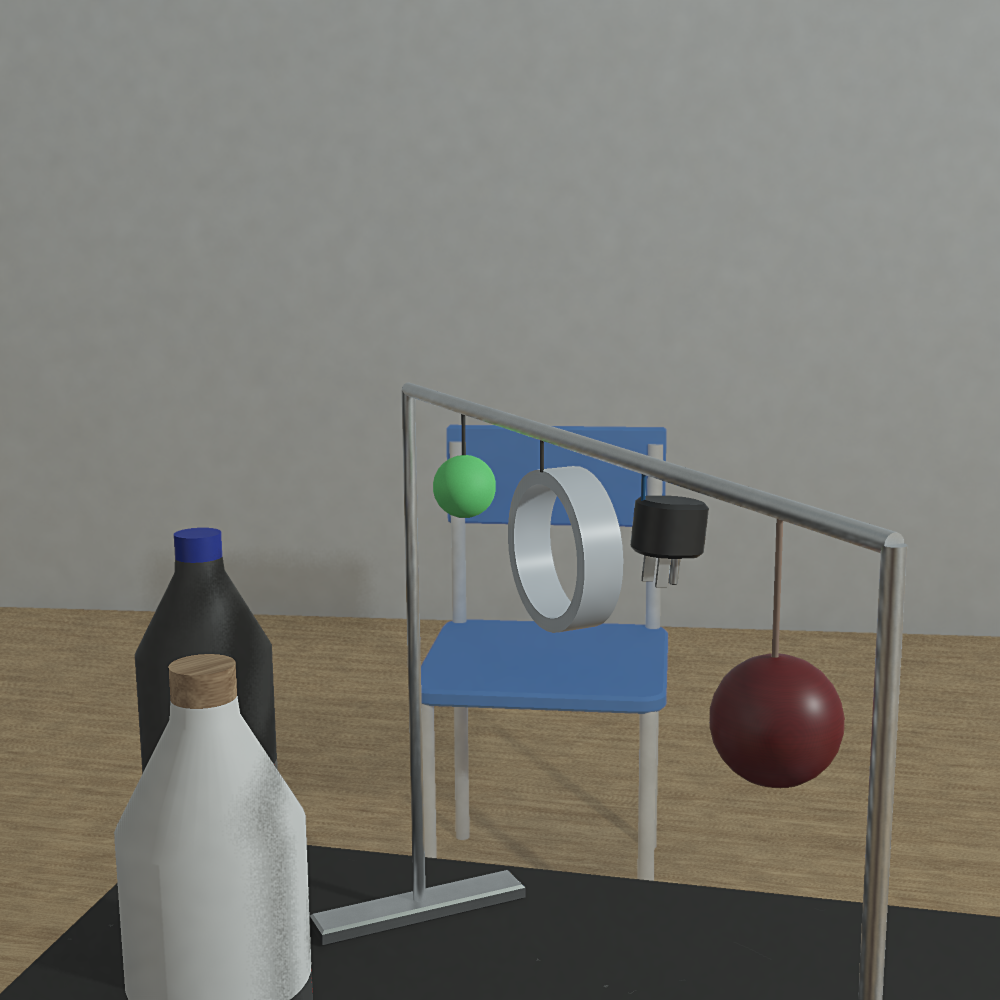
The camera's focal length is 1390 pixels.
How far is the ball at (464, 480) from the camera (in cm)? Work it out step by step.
Actual span ≈ 3.9 cm
Edge pixels: (464, 455), (464, 517)
Apparent span = 517 − 455 = 62 px
Depth = focal length × actual span ÷ apparent span = 1390 × 3.9 ÷ 62 = 87.4 cm
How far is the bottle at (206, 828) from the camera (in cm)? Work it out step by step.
Actual span ≈ 8.6 cm
Edge pixels: (114, 832), (305, 824)
Apparent span = √((305 − 114)² + (832 − 824)²) = 191 px
Depth = focal length × actual span ÷ apparent span = 1390 × 8.6 ÷ 191 = 62.6 cm
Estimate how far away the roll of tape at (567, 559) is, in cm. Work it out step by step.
Actual span ≈ 8.9 cm
Edge pixels: (554, 468), (577, 629)
Apparent span = √((577 − 554)² + (629 − 468)²) = 163 px
Depth = focal length × actual span ÷ apparent span = 1390 × 8.9 ÷ 163 = 75.9 cm
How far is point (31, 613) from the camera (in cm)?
442.7
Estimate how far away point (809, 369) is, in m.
4.02
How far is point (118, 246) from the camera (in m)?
4.21
